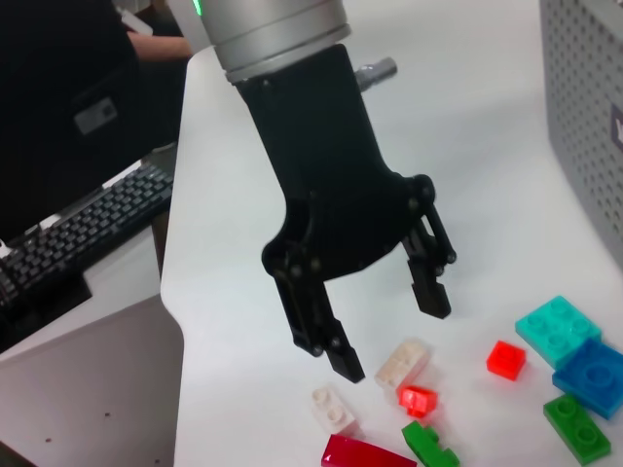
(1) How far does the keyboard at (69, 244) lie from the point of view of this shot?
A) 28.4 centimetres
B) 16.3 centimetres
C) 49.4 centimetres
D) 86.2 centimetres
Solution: D)
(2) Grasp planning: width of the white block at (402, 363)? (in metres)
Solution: 0.017 metres
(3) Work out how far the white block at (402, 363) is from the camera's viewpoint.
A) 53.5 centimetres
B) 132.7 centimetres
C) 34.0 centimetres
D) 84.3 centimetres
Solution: C)
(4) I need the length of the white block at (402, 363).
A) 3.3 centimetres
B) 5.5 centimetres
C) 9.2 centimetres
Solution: A)
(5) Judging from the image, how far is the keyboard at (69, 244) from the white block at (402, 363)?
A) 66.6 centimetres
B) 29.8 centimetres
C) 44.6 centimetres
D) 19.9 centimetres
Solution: A)
